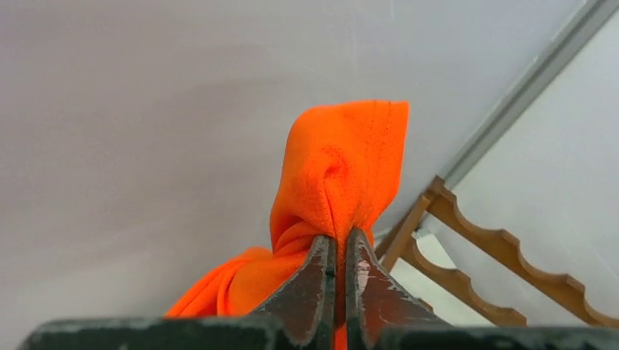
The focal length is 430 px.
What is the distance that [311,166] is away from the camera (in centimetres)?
14.1

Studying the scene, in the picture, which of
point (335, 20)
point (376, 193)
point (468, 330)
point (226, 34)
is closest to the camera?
point (468, 330)

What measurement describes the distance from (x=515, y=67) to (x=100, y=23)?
50.0 cm

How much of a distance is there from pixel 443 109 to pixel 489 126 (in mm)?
154

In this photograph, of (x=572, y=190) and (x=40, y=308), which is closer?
(x=40, y=308)

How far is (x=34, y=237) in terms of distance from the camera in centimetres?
35.7

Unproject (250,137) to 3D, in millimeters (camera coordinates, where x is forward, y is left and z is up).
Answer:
(390, 52, 33)

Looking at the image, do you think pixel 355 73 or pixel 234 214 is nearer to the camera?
pixel 355 73

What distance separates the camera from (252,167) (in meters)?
0.43

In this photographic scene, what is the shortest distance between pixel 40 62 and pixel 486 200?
2.130 feet

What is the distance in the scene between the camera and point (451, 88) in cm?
50.8

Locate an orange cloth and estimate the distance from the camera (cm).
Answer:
[337, 175], 14.0 cm

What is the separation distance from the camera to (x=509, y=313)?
575 millimetres

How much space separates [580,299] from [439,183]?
22.7cm

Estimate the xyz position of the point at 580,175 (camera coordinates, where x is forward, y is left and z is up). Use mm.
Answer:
(566, -382, 0)

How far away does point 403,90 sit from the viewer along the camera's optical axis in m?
0.46

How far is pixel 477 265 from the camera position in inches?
29.38

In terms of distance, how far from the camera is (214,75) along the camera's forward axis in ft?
1.02
